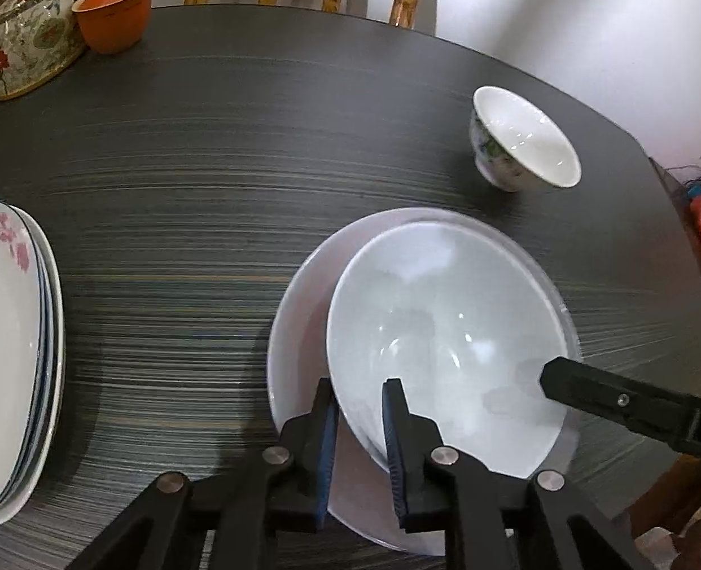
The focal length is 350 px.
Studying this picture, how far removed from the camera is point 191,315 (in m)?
0.163

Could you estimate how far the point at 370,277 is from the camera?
14.1 cm

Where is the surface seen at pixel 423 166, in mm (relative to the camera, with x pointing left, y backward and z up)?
(-56, -254, 93)

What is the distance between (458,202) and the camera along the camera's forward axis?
0.248 m

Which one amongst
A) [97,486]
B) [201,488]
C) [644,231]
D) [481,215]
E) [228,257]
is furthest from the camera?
[644,231]

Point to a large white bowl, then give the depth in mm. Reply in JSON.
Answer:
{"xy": [449, 345], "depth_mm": 165}

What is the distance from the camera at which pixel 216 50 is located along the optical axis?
25.9cm

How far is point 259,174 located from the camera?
210 mm

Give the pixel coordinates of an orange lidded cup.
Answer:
(114, 19)

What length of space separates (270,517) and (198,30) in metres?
0.412

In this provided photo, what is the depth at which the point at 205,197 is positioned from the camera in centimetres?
19.3

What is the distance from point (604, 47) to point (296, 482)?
885 millimetres

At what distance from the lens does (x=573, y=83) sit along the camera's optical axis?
570 millimetres

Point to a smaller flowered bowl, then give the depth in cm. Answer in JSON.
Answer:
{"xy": [522, 143], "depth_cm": 26.9}

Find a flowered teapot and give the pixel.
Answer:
(26, 41)

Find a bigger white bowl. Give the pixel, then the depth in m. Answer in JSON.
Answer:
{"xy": [296, 334], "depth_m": 0.116}

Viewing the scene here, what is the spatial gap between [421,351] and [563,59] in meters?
0.759

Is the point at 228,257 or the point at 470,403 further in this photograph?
the point at 228,257

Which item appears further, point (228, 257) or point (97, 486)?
point (228, 257)

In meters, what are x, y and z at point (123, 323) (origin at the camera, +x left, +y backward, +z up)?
(0.118, -0.150, -0.019)

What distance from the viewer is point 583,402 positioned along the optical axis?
0.110 metres

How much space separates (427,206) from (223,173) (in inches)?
5.54
